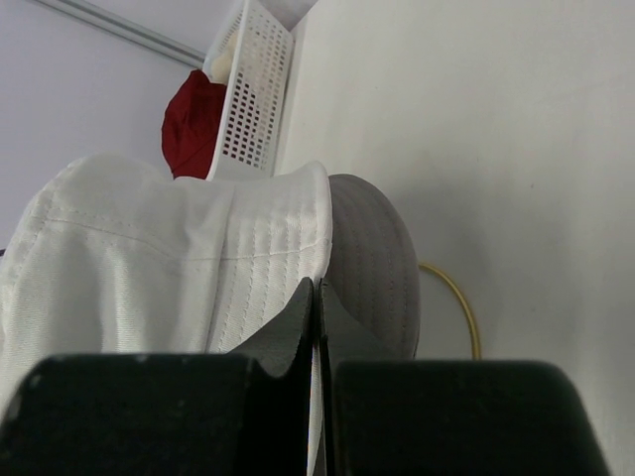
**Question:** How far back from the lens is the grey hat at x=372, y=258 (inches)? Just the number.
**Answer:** 6.8

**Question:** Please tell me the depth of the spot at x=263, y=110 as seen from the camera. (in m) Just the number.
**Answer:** 0.612

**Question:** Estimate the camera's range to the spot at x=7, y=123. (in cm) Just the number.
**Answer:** 68.1

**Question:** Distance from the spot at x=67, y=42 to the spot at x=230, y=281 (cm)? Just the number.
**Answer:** 81.4

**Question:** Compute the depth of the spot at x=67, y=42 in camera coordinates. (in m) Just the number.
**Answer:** 0.736

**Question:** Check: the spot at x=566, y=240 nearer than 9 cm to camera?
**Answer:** nope

